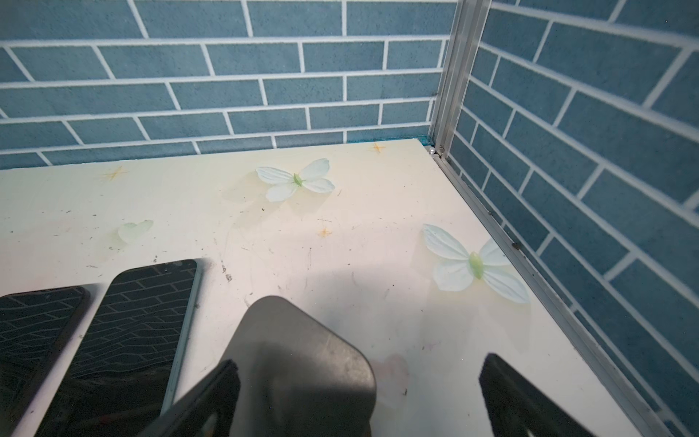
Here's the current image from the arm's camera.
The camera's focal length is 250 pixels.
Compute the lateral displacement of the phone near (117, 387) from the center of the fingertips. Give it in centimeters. 15.8 to the left
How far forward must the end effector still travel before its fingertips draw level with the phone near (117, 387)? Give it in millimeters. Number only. 42
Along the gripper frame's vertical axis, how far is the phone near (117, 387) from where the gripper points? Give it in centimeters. 7.5 down
